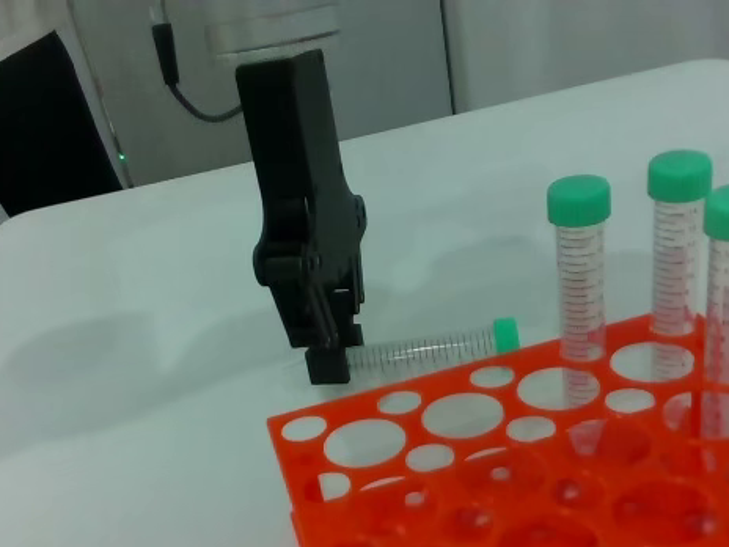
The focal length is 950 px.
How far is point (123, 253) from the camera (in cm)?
66.4
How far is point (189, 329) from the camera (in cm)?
56.5
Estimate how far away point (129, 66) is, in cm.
183.2
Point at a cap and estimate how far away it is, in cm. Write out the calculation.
Position in the image: (577, 197)
Edge pixels: (547, 201), (610, 201)
Size in the image = 610 − 547 = 63 px
Real size ≈ 2.2 cm
Depth = focal length × real size ÷ size in the image = 950 × 2.2 ÷ 63 = 33.2 cm
